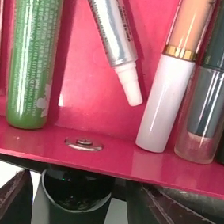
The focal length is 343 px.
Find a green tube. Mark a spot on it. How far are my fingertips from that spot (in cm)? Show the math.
Where the fingertips would meet: pixel (78, 178), depth ≈ 15.0 cm
Green tube: pixel (36, 40), depth ≈ 13.7 cm
Ahead = object depth - fingertip depth = 13.7 - 15.0 = -1.3 cm
Right of the fingertips ≈ -1.7 cm
Down from the fingertips ≈ -5.7 cm
Distance = √(ahead² + right² + down²) = √((-1.3)² + (-1.7)² + (-5.7)²) = 6.1 cm
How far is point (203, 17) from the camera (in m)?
0.13
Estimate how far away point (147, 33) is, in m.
0.14
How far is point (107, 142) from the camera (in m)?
0.15
